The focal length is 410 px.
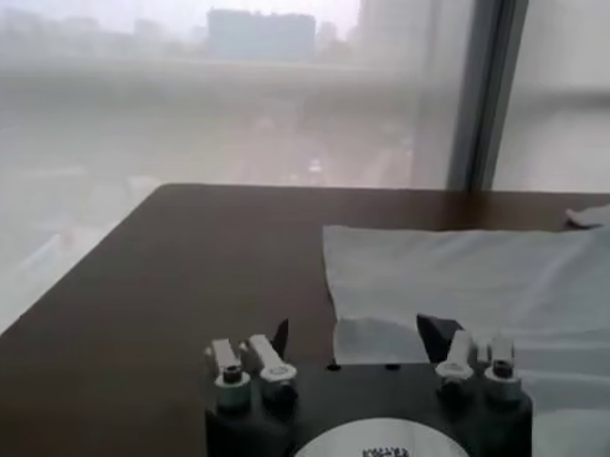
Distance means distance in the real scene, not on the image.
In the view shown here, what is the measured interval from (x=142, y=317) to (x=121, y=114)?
52.4 centimetres

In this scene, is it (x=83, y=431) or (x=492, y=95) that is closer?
(x=83, y=431)

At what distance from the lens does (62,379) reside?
0.270 meters

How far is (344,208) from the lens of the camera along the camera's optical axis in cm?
53.1

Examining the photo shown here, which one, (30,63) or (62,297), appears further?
(30,63)

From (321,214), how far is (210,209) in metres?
0.139

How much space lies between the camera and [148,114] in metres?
0.737

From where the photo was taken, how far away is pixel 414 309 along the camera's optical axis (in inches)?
13.20

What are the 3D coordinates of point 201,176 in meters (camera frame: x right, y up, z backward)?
(-0.190, 0.096, -0.782)

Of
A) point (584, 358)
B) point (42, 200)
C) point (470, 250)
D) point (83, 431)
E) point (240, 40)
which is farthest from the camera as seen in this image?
point (42, 200)

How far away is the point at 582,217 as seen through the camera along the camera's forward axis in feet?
1.643

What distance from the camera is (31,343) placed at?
0.985ft

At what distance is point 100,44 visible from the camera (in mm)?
690

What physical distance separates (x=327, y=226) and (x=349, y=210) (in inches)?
2.22

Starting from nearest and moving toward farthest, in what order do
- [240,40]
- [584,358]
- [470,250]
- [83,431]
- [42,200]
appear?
1. [83,431]
2. [584,358]
3. [470,250]
4. [240,40]
5. [42,200]

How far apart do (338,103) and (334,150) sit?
8.6 cm

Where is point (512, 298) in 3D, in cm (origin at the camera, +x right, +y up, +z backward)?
(18.4, -6.2, -34.7)

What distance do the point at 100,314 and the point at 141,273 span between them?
2.45 inches

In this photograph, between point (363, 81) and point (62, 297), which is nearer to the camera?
point (62, 297)

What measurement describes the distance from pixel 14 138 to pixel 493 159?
87.6cm

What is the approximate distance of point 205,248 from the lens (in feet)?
1.409

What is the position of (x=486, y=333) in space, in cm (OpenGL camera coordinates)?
(14.1, -8.1, -30.4)

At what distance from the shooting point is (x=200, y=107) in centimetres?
73.5
